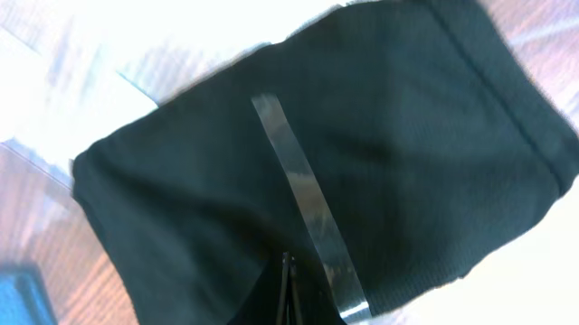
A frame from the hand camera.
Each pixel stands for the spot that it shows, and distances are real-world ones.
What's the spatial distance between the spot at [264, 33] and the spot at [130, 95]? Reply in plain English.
The distance separating the spot at [264, 33] and the spot at [130, 95] is roughly 3.9 inches.

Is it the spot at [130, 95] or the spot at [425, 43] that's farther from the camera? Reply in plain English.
Of the spot at [130, 95] and the spot at [425, 43], the camera is farther from the spot at [130, 95].

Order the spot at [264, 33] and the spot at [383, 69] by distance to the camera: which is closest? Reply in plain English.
Comparing the spot at [264, 33] with the spot at [383, 69], the nearer to the camera is the spot at [383, 69].

